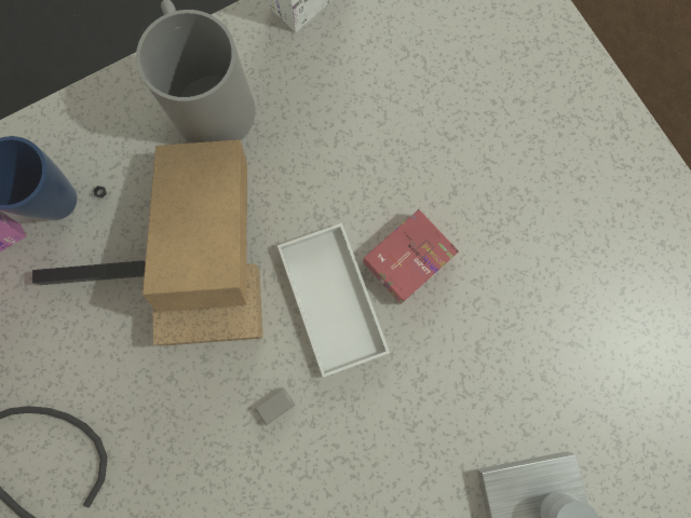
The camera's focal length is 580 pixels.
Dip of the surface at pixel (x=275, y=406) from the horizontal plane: 0 degrees
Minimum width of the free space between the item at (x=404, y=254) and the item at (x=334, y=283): 0.6cm
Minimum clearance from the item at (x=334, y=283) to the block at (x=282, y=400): 3.3cm
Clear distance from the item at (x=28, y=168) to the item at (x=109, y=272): 4.4cm
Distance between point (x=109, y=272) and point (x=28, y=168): 11.4cm
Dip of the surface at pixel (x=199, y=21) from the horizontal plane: 90 degrees
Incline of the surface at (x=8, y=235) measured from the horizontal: 78 degrees
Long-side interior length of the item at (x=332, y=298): 11.6cm
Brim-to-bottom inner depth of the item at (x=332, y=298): 1.0cm
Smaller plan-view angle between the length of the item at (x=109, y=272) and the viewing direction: 83 degrees
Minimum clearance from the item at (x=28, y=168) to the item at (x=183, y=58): 9.8cm
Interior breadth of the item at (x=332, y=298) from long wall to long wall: 5.6cm
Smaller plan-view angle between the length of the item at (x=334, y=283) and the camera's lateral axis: 70 degrees
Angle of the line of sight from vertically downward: 10 degrees
